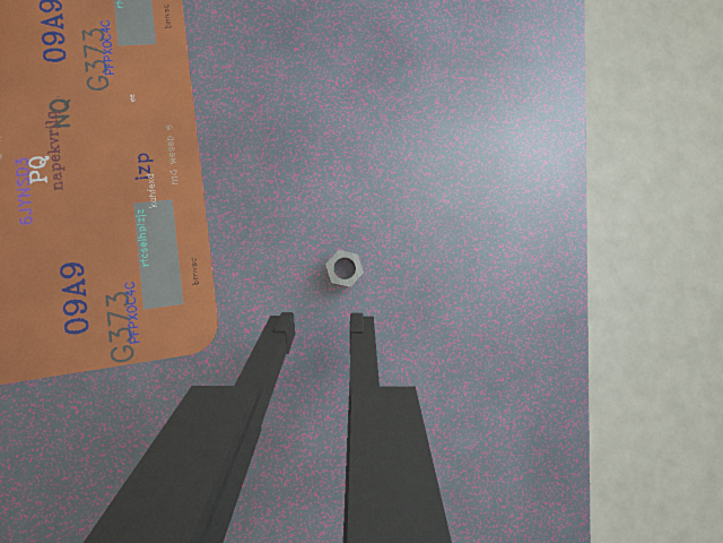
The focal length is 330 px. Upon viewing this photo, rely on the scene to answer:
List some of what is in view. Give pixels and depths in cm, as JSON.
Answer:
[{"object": "nut", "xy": [347, 257], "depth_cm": 18.7}]

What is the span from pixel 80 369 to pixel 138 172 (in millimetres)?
111

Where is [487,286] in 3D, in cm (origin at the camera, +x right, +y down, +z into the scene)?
(7.9, 1.0, 20.6)

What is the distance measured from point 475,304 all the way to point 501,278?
24 mm

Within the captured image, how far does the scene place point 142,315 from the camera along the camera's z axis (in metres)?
0.181

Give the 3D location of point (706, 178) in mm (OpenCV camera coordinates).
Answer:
(1265, -342, 1210)

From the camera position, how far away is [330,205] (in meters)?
0.199

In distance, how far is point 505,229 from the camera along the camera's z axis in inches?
8.31

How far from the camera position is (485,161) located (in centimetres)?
21.4

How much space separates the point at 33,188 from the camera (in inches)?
7.09

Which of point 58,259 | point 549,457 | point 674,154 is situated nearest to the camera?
point 58,259

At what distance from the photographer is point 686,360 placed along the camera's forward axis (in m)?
1.135

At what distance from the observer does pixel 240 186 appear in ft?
0.636

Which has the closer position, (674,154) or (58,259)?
(58,259)

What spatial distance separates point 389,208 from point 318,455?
0.149 meters

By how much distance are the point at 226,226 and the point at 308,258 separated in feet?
0.166

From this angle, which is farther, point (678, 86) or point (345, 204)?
point (678, 86)

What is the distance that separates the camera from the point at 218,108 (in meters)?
0.197
